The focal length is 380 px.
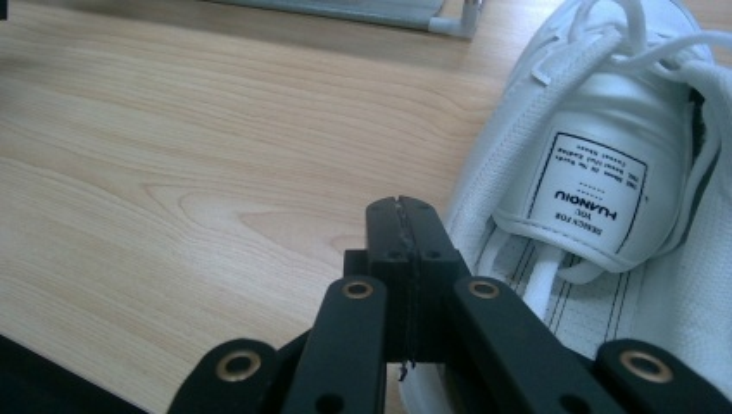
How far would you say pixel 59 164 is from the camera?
0.823 ft

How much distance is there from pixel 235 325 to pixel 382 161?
123mm

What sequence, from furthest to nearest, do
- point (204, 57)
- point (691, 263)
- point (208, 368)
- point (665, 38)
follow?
1. point (204, 57)
2. point (665, 38)
3. point (691, 263)
4. point (208, 368)

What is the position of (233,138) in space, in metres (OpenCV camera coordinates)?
(-0.088, -0.045, 0.252)

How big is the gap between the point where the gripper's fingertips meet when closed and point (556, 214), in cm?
7.9

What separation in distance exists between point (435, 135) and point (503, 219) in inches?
3.85

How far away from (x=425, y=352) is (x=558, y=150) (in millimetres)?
113

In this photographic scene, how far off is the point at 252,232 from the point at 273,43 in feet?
0.583

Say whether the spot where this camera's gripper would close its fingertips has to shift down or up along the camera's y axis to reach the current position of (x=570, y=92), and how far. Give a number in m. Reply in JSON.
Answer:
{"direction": "up", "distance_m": 0.052}

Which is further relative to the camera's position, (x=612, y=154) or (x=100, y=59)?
(x=100, y=59)

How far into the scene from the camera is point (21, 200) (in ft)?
0.773

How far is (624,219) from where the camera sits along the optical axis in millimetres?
148

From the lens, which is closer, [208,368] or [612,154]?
[208,368]

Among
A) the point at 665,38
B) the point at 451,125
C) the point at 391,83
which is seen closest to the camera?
the point at 665,38

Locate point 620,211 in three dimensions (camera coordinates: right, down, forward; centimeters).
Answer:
(10.2, 0.2, 14.8)

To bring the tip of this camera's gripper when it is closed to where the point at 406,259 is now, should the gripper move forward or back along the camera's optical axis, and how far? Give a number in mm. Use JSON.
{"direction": "back", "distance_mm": 29}

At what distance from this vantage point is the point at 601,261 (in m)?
0.149

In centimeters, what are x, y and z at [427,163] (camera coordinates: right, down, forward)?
(3.8, -2.6, 22.9)

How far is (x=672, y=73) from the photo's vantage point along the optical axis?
14.8 cm

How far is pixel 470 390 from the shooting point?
6.7cm

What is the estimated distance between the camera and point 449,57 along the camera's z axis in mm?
282

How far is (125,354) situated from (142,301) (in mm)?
26

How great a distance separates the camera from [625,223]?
14.8 centimetres

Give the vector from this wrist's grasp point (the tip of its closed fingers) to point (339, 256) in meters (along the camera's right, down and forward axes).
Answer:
(-0.022, 0.020, 0.086)

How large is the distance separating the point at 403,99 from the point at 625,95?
0.456ft

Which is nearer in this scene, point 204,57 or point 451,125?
point 451,125

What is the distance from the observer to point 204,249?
8.14 inches
